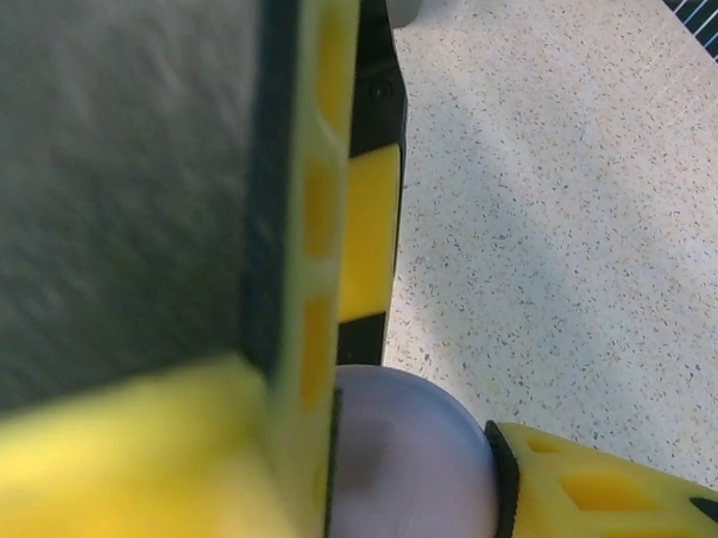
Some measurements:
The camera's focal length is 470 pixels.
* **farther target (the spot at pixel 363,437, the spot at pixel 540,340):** The spot at pixel 540,340
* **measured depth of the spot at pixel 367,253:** 11.4cm
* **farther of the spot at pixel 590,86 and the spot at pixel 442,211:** The spot at pixel 590,86
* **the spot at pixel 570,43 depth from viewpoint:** 47.9cm
